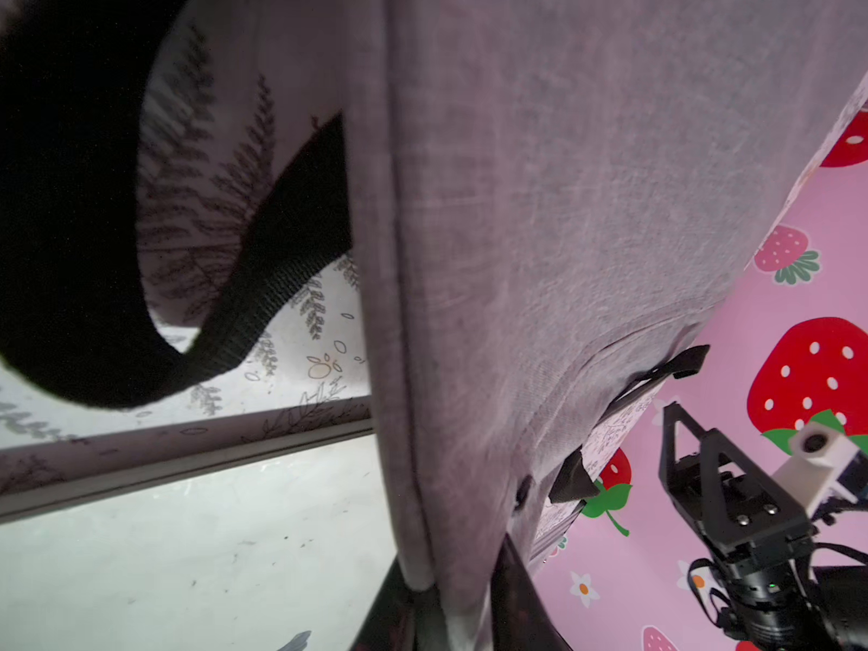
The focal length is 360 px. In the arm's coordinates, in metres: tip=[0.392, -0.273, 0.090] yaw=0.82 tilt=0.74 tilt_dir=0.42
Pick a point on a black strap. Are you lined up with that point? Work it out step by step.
Black strap: at (46, 127)
Spot straight below the gripper: (340, 381)
Error right in the picture ≈ -0.032 m
Error up in the picture ≈ 0.086 m
Picture right, in the arm's axes = (cos(yaw), sin(yaw)) = (cos(0.82), sin(0.82)) = (0.682, 0.731)
Picture up, in the arm's axes = (-sin(yaw), cos(yaw)) = (-0.731, 0.682)
Move = error right × picture right + error up × picture up = -0.032 × (0.682, 0.731) + 0.086 × (-0.731, 0.682) = (-0.085, 0.035) m
New position = tip + move = (0.392, -0.273) + (-0.085, 0.035) = (0.307, -0.238) m
Length of the move = √((-0.085)² + 0.035²) = 0.092 m
Lined up (within 0.02 m)? 0.092 ≥ 0.02, so no
